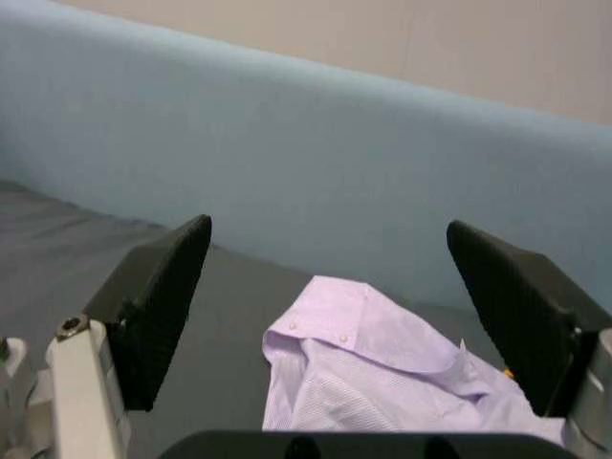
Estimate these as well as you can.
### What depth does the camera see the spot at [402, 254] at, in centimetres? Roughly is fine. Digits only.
73

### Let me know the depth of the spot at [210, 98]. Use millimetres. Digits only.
684

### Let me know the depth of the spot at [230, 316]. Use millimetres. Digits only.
550

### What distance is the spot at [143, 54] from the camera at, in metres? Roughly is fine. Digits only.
0.68

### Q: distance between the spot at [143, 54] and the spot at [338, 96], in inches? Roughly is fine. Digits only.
17

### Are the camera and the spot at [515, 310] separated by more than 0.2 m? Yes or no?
no

